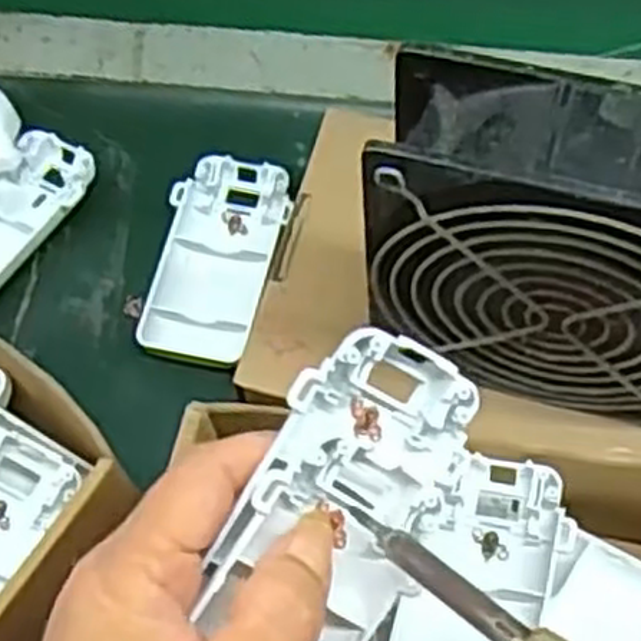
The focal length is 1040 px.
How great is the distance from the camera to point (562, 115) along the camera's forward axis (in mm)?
273

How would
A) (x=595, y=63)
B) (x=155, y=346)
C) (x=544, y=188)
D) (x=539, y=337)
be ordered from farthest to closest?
(x=595, y=63)
(x=155, y=346)
(x=539, y=337)
(x=544, y=188)

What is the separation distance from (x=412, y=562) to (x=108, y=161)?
0.928ft

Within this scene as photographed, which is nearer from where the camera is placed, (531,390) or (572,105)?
(572,105)

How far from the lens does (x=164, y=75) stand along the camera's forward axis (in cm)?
49.5

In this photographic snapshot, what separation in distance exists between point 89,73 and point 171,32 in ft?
0.148

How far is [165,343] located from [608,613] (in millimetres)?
201

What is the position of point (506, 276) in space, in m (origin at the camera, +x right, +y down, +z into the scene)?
(0.054, -0.013, 0.300)

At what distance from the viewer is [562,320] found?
0.309m

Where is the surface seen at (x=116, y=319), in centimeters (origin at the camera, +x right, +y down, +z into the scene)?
(-8.6, 0.0, 43.9)

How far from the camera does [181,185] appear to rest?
0.451 metres

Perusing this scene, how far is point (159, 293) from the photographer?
1.419 feet

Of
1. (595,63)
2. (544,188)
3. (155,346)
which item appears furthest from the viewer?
(595,63)

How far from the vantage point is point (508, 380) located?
0.355 metres

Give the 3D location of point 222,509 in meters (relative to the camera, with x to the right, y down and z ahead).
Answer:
(-0.025, 0.049, 0.268)

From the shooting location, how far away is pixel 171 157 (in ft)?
1.551

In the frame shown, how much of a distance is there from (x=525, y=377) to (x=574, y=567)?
0.066 meters

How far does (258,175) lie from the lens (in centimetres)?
45.8

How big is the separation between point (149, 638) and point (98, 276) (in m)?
0.234

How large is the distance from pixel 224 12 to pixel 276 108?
40.2cm

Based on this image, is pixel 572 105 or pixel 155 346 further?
pixel 155 346

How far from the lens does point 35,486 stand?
0.365 m

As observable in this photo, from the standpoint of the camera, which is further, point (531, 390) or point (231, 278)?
point (231, 278)
